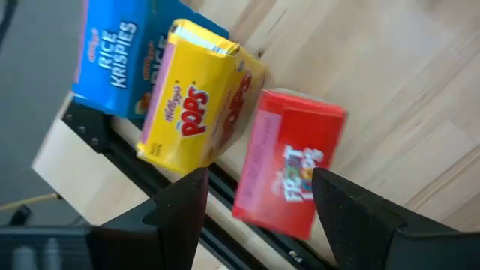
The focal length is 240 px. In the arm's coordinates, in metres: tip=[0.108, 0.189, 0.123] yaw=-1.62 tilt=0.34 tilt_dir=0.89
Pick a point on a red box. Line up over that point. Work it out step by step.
Red box: at (289, 172)
Spot straight below the gripper: (270, 170)
Error right in the picture ≈ 0.009 m
Error up in the picture ≈ -0.001 m
Picture right, in the arm's axes = (cos(yaw), sin(yaw)) = (cos(-1.62), sin(-1.62)) = (-0.049, -0.999)
Picture up, in the arm's axes = (-sin(yaw), cos(yaw)) = (0.999, -0.049)
Move = error right × picture right + error up × picture up = 0.009 × (-0.049, -0.999) + (-0.001) × (0.999, -0.049) = (-0.001, -0.009) m
New position = tip + move = (0.108, 0.189) + (-0.001, -0.009) = (0.107, 0.180) m
Length of the move = √((-0.001)² + (-0.009)²) = 0.009 m
Already lined up (within 0.02 m)? 0.009 < 0.02, so yes
